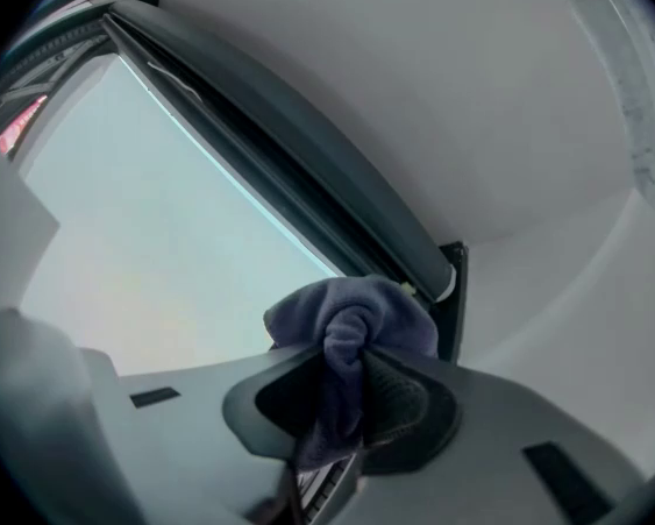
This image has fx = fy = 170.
Is the spot at pixel (278, 153) farther from the camera than the purple cloth @ (353, 312)? Yes or no?
Answer:
yes
distance from camera to the spot at pixel (401, 93)? I need it in centimeters.
Answer:
12.4 centimeters
Which of the spot at pixel (313, 299) or the spot at pixel (184, 238) is the shorter distance from the camera?
Answer:
the spot at pixel (313, 299)
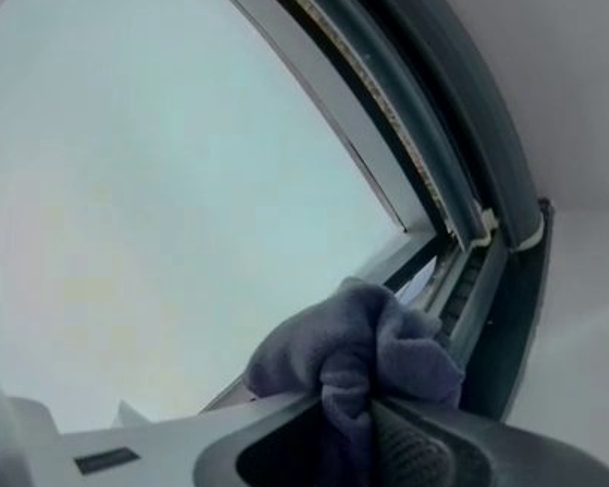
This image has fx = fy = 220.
Is the frame channel @ (470, 269) farther from the camera than the bunched cloth @ (351, 351)? Yes or no?
Answer:
yes
distance from camera to the spot at pixel (360, 253)? I need it in centimeters.
Answer:
23.5 centimeters
Which of the spot at pixel (366, 287) or the spot at pixel (226, 191) is the shorter distance from the camera?
Answer:
the spot at pixel (366, 287)
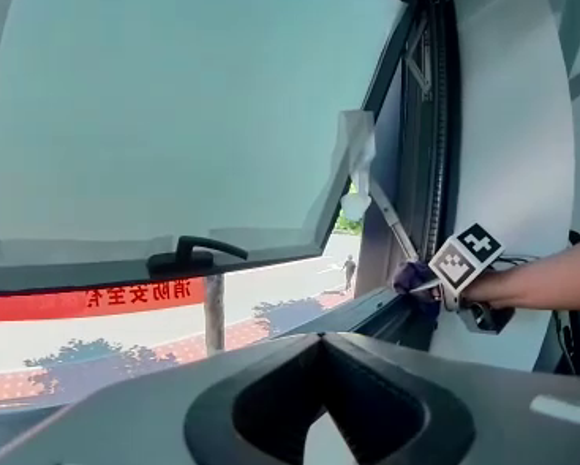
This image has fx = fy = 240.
Is the spot at pixel (117, 339) farther from the camera than the cloth @ (413, 275)? Yes or no?
Answer:
yes
distance from camera to the spot at pixel (515, 45)? I need it in centimeters.
Answer:
30.5 centimeters
Which of the spot at pixel (233, 184) or the spot at pixel (215, 312) is the shorter distance from the camera?
Answer:
the spot at pixel (233, 184)
